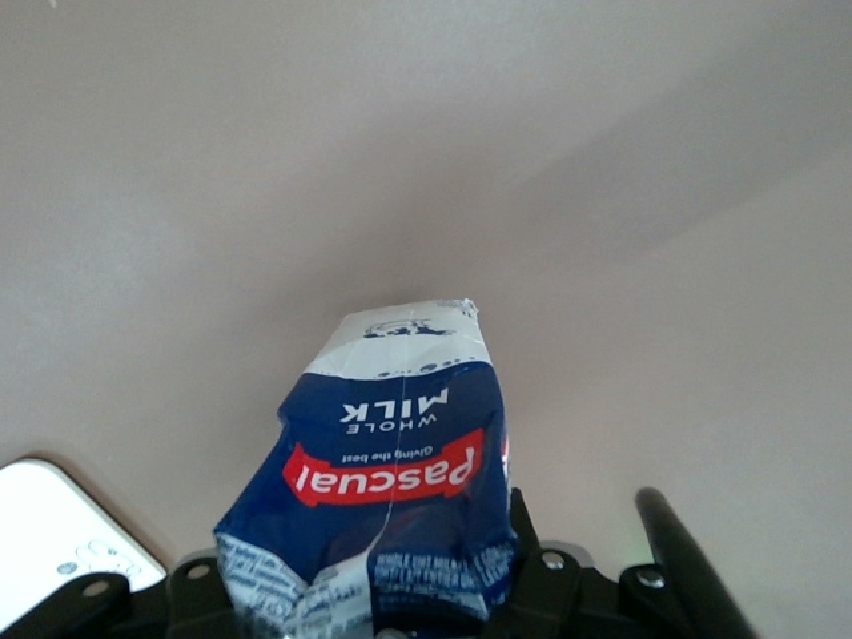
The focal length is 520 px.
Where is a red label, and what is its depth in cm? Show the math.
Position in the image: (317, 482)
Edge pixels: (284, 478), (479, 462)
Apparent span = sqrt((479 - 284)^2 + (478 - 462)^2) = 196 px
Actual span: about 5.0 cm
Distance = focal length * actual span / apparent span = 520 * 5.0 / 196 = 13.3 cm
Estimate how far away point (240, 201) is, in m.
0.405
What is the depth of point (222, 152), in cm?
38.9
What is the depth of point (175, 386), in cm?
48.0
